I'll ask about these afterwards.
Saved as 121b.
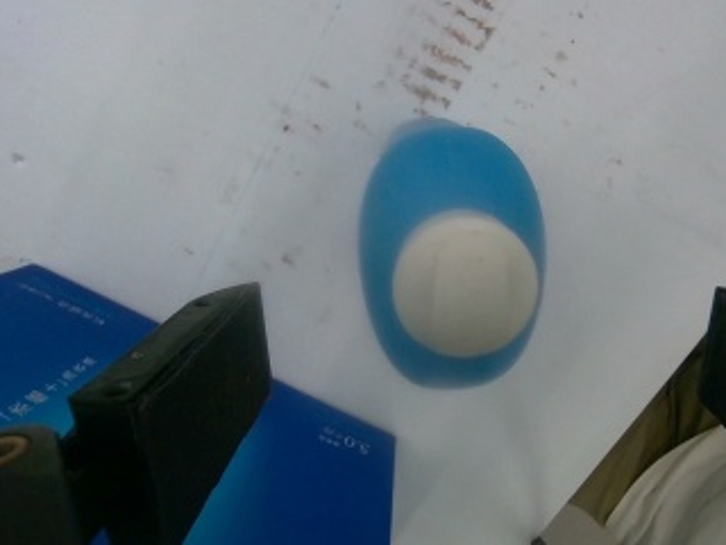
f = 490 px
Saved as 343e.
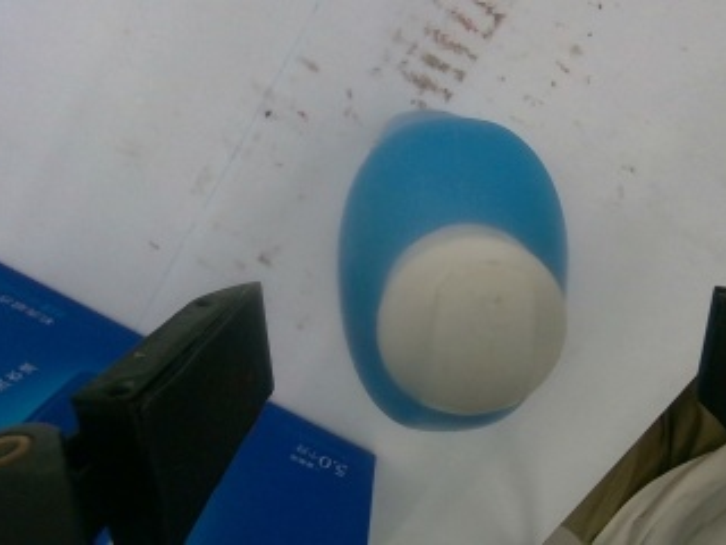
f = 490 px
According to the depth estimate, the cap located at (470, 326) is 7.4 centimeters from the camera.
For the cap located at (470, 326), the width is 3.2 centimeters.
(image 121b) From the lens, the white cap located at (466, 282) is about 10.0 centimeters away.
